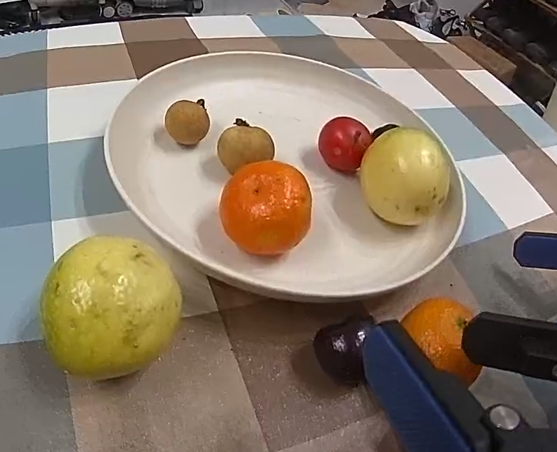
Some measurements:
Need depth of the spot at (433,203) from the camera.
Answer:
about 21.2 centimetres
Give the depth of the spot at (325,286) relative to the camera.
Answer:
about 20.1 centimetres
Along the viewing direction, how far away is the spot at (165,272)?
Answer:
about 14.4 centimetres
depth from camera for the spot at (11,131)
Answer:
about 23.2 centimetres
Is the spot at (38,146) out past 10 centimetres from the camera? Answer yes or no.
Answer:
yes
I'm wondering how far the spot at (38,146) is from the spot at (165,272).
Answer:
about 14.5 centimetres
